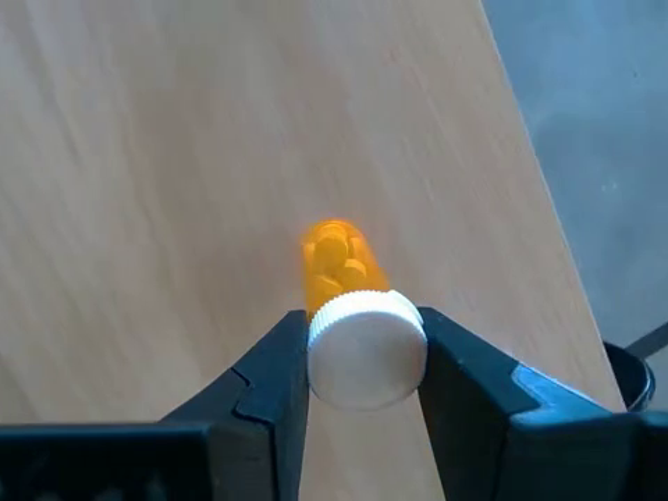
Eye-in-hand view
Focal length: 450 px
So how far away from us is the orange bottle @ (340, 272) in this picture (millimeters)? Somewhere near 117 mm.
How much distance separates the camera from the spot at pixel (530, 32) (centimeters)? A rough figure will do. Estimated at 119 cm.
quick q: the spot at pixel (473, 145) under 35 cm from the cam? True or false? True
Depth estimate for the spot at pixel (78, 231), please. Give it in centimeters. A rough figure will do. 14 cm.
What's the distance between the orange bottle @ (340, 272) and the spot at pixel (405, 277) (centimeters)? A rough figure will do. Approximately 5 cm.
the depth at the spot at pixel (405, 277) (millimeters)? The depth is 165 mm.
